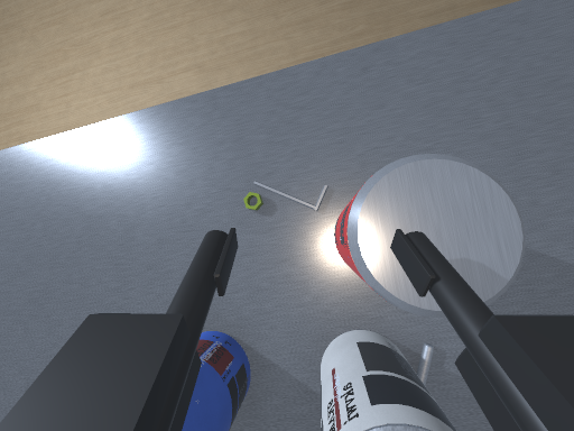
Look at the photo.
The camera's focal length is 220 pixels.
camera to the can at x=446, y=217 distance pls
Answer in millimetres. 97mm
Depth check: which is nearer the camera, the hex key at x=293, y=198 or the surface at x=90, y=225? The hex key at x=293, y=198
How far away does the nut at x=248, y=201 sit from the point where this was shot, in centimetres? 22.2cm
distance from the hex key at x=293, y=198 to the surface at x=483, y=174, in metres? 0.143m
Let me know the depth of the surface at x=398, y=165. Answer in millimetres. 103mm
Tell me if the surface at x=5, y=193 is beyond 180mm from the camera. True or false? True
